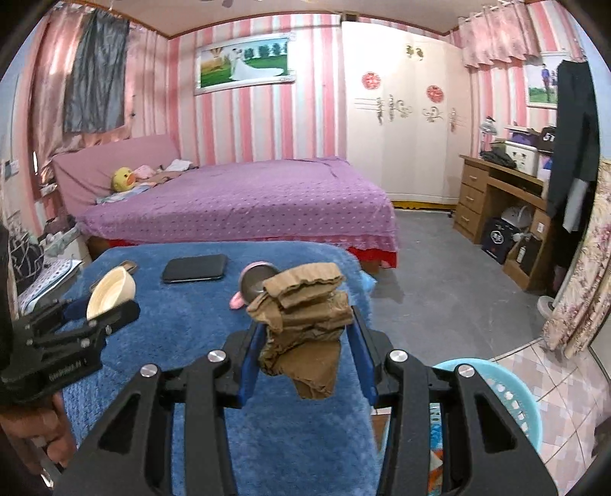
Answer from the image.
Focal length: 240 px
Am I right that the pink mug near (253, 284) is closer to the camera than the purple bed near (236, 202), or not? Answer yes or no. yes
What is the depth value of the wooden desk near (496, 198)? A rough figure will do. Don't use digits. one hundred forty-four centimetres
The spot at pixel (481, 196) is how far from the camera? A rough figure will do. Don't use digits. one hundred fifty-three centimetres
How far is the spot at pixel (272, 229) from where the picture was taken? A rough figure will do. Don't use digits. one hundred eleven centimetres
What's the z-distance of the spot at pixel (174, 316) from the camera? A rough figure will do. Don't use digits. thirty-seven centimetres
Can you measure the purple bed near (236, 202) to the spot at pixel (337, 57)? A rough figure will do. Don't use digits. two hundred fifty centimetres
